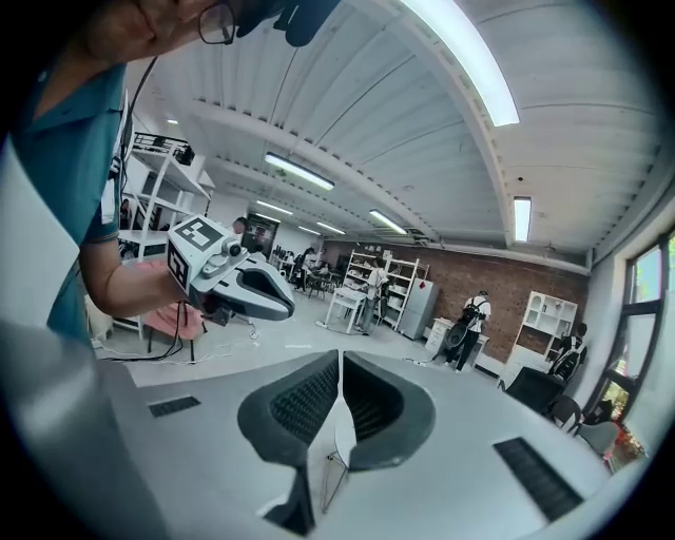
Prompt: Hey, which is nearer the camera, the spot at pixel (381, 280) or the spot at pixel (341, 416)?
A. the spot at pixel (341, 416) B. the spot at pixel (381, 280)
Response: A

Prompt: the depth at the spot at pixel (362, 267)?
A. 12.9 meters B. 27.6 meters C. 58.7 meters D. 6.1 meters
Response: D

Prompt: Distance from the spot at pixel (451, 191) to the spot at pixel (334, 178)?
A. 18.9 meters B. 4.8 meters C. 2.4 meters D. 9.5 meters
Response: C

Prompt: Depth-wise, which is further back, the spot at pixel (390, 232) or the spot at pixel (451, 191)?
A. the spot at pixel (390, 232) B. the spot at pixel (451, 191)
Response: A

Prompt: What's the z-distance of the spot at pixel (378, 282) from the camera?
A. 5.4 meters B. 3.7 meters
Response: B

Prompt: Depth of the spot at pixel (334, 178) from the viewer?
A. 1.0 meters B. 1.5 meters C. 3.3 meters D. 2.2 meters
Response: C

